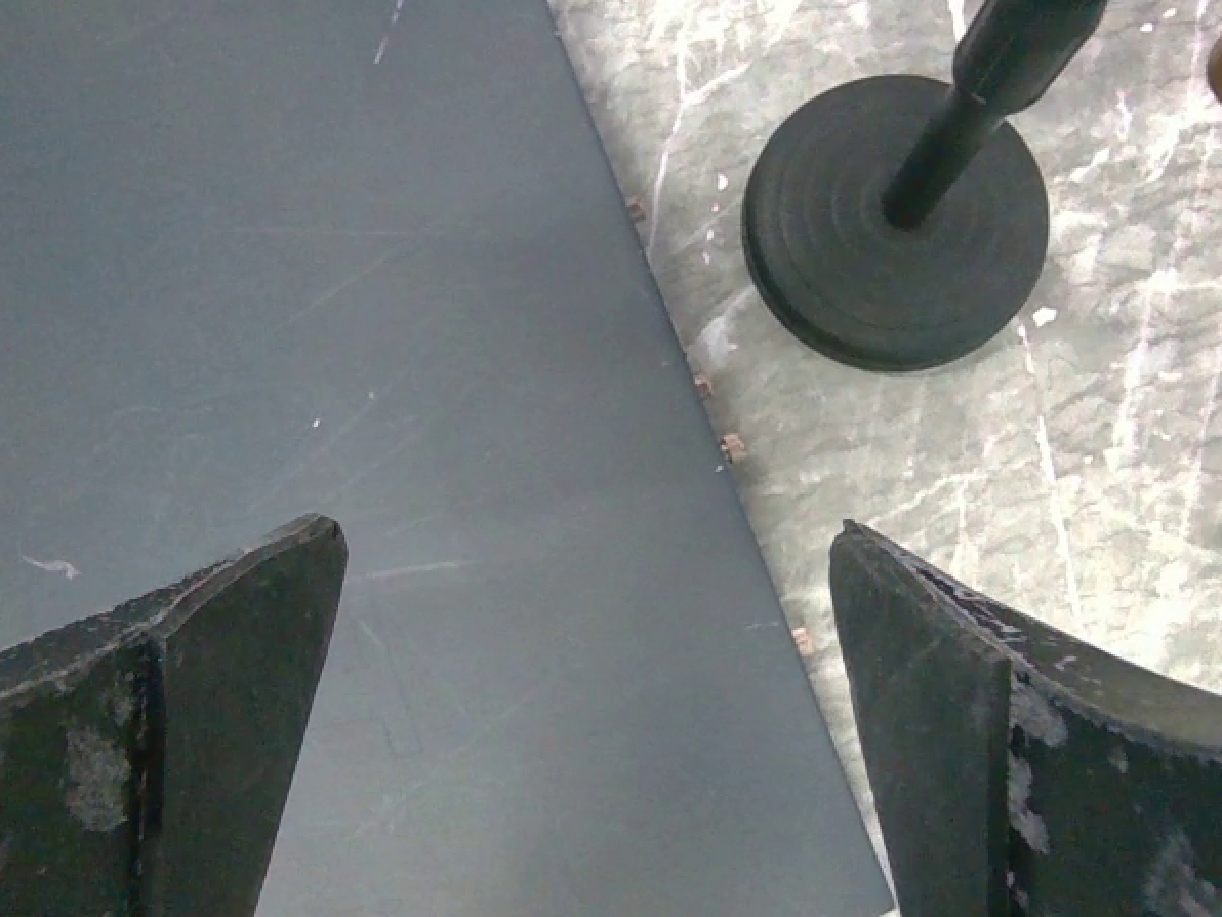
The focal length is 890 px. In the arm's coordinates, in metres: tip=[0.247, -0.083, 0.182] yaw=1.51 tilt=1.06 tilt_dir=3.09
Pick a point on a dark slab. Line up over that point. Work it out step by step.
Dark slab: pixel (208, 275)
Where the gripper would land: (609, 557)
Error right in the picture ≈ -0.135 m
Error up in the picture ≈ 0.091 m
Picture right, in the arm's axes = (cos(yaw), sin(yaw)) = (cos(1.51), sin(1.51)) = (0.061, 0.998)
Picture up, in the arm's axes = (-sin(yaw), cos(yaw)) = (-0.998, 0.061)
Move = error right * picture right + error up * picture up = -0.135 * (0.061, 0.998) + 0.091 * (-0.998, 0.061) = (-0.099, -0.129) m
Target = tip + move = (0.247, -0.083) + (-0.099, -0.129) = (0.148, -0.212) m
Distance to move = sqrt((-0.099)^2 + (-0.129)^2) = 0.163 m
Already lined up (within 0.02 m)? 0.163 >= 0.02, so no
